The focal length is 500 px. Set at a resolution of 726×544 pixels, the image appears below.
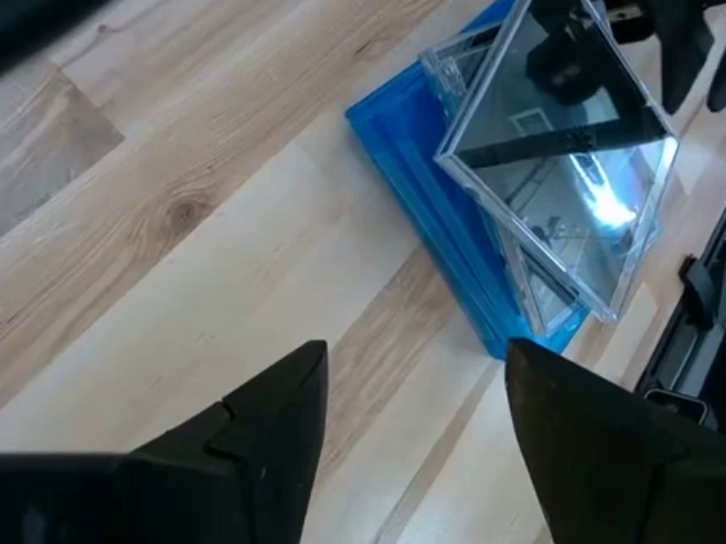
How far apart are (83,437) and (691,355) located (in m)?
0.470

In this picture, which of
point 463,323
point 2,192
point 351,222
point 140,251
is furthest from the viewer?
point 463,323

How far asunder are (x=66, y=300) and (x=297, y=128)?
124mm

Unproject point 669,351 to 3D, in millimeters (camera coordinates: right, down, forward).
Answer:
(263, 68, 416)

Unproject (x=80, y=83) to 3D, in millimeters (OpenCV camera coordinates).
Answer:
(-108, -72, 193)

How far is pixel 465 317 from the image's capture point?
0.974ft

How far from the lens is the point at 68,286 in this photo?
191mm

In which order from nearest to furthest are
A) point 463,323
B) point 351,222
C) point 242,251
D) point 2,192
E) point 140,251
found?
point 2,192, point 140,251, point 242,251, point 351,222, point 463,323

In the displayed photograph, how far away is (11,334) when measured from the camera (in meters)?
0.182

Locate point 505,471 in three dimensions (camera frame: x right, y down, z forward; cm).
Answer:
(9.1, 12.8, 31.5)

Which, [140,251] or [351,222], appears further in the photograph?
[351,222]

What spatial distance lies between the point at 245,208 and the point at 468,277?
123 millimetres

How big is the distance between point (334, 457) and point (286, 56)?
0.648 ft

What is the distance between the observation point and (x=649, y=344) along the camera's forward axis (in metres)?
0.403

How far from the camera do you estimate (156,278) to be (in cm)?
20.7

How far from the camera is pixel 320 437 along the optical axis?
0.097 meters

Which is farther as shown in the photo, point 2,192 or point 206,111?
point 206,111

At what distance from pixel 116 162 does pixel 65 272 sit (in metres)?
0.047

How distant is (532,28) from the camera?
0.243 meters

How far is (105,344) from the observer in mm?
198

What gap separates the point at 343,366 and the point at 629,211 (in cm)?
18.8

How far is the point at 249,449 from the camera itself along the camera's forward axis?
6.1 centimetres

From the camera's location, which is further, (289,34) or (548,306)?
(548,306)
